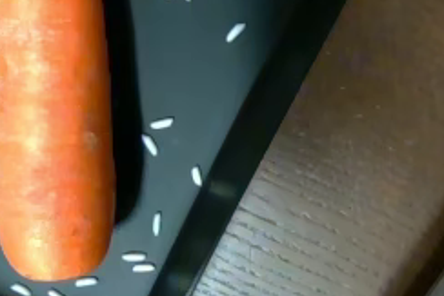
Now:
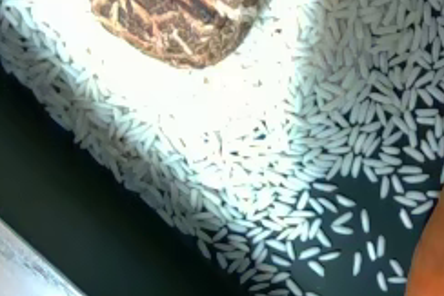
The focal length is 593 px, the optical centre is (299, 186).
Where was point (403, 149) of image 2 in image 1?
out of view
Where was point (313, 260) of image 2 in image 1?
out of view
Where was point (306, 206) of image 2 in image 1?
out of view
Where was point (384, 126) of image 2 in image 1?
out of view
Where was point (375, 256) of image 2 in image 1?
hidden
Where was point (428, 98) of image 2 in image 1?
out of view
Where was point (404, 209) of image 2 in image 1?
hidden
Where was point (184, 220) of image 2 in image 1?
out of view
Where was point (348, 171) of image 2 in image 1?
out of view
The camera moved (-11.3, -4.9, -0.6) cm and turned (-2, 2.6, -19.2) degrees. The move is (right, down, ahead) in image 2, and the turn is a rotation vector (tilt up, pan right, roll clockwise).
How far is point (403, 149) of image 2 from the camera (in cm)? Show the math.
Match in image 1: out of view, so can't triangulate
Depth by eye ≈ 16.6 cm
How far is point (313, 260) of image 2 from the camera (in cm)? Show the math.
Match in image 1: out of view, so can't triangulate
Depth by eye ≈ 17.6 cm
